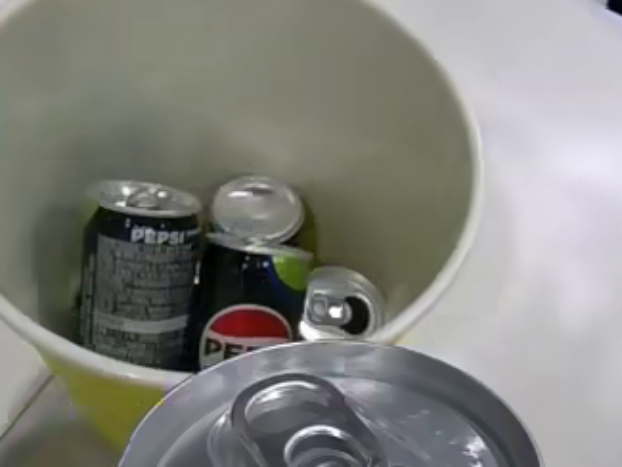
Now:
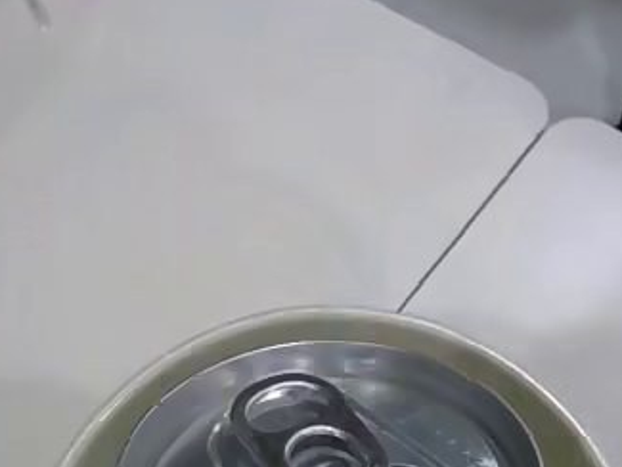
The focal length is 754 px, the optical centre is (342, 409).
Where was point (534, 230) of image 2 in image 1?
hidden
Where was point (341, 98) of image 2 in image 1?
out of view
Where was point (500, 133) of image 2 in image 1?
out of view
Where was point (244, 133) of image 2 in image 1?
out of view
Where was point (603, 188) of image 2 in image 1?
out of view
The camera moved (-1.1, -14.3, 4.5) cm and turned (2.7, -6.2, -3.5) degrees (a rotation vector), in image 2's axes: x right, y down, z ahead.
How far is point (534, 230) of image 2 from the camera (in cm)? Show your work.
In image 1: hidden, so can't triangulate
Depth: about 58.8 cm
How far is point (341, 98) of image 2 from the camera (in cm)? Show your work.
In image 1: out of view, so can't triangulate
Depth: about 63.8 cm
